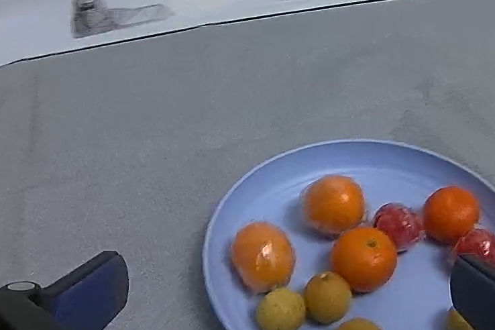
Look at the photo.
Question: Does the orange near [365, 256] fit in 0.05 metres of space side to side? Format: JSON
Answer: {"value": true}

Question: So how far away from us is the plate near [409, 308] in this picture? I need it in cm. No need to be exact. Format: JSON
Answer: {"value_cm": 28}

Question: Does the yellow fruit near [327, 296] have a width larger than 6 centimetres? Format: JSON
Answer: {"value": false}

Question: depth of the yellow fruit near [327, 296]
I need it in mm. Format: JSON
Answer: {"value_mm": 263}

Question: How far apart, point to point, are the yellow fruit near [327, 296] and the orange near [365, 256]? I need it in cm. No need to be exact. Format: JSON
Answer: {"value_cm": 3}

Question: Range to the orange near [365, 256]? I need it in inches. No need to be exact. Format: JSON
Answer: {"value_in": 11}

